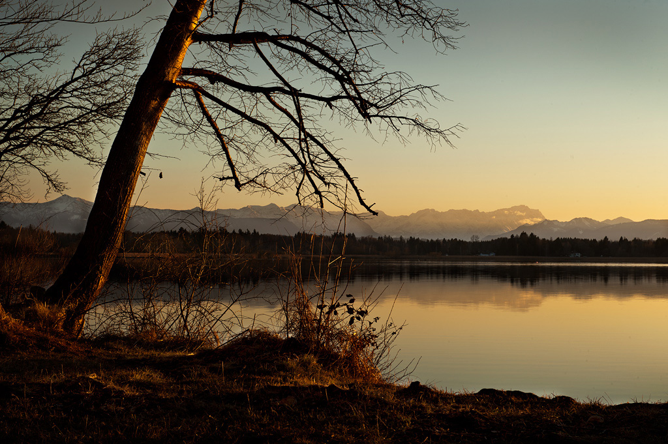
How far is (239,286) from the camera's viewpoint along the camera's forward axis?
8.47 m

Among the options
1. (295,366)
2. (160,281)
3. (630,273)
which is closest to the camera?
(295,366)

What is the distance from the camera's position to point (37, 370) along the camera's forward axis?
4664 millimetres

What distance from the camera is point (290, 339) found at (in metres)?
6.24

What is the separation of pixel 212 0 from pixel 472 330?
1363 centimetres

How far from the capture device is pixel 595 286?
3525 cm

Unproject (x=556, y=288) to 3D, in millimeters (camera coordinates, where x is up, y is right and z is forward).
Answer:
(-4647, 15513, 33688)

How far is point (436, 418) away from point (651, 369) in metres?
10.6

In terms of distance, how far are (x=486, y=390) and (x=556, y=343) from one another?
36.5 ft

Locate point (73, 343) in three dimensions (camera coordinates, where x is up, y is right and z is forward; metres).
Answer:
(-1.48, -3.17, 5.87)

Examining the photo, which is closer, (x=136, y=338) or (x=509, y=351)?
(x=136, y=338)

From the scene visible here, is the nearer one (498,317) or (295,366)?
(295,366)

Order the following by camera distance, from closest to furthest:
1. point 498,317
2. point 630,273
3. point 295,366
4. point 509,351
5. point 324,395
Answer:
point 324,395 < point 295,366 < point 509,351 < point 498,317 < point 630,273

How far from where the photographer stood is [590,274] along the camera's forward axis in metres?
53.2

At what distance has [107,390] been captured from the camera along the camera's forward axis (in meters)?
4.05

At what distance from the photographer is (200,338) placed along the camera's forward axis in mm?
7664

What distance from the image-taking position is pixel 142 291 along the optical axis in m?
7.94

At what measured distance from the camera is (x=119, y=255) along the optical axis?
26.4 feet

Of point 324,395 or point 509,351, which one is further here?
point 509,351

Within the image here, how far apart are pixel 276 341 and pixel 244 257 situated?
2.55 m

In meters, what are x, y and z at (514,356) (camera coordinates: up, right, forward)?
(-3.64, 4.86, 12.98)

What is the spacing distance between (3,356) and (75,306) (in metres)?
1.26

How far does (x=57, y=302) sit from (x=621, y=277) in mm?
51562
